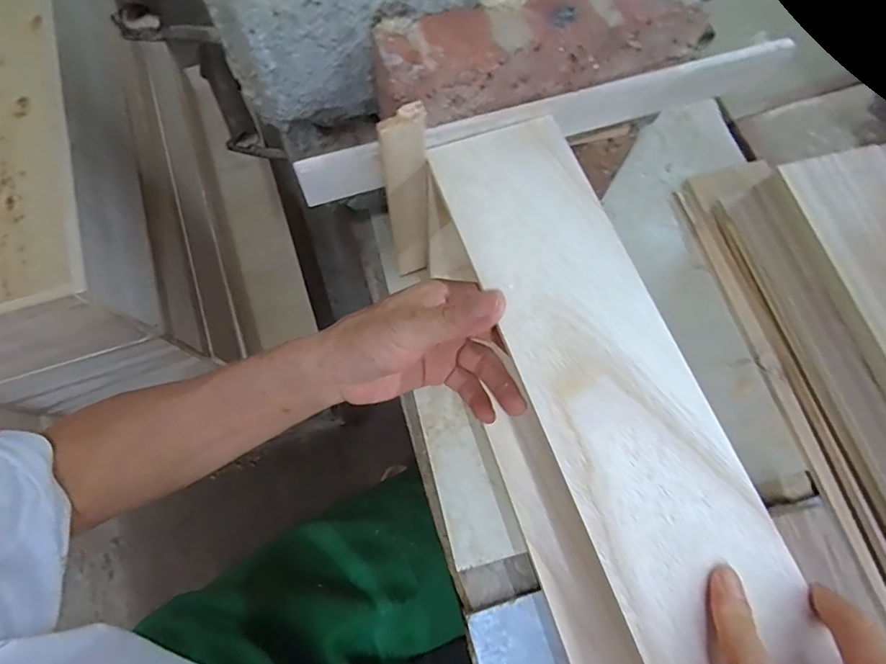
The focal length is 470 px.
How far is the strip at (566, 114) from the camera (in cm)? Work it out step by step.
Opposite edges: (301, 183), (790, 57)
Physical size ≈ 34.2 cm
Size in pixels = √((790 - 301)² + (183 - 57)²) = 505 px
Distance = focal length · physical size / size in pixels = 470 · 34.2 / 505 = 31.8 cm
